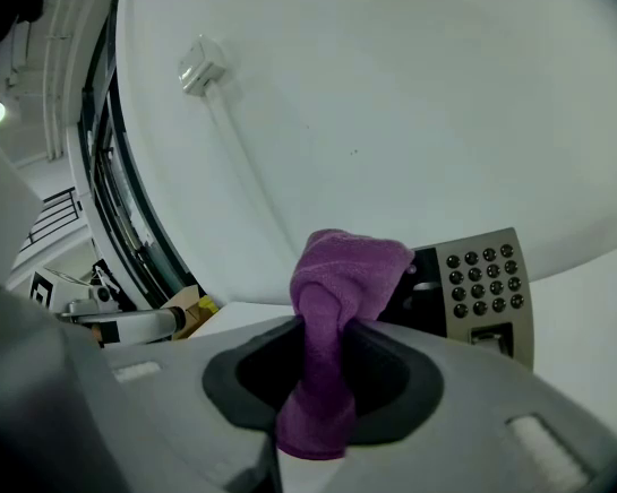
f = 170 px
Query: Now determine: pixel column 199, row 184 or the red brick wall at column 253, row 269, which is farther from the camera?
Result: Not visible
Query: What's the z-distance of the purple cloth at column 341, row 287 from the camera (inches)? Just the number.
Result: 3.9
